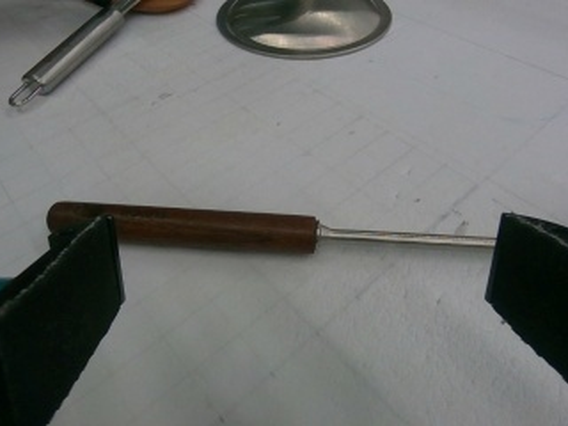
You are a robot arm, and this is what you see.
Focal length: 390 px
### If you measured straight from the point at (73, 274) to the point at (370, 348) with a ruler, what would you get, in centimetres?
Approximately 11.7 cm

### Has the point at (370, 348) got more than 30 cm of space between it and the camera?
No

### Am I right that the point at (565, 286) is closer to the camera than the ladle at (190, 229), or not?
Yes

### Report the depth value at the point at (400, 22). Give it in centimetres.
Approximately 32.2 cm

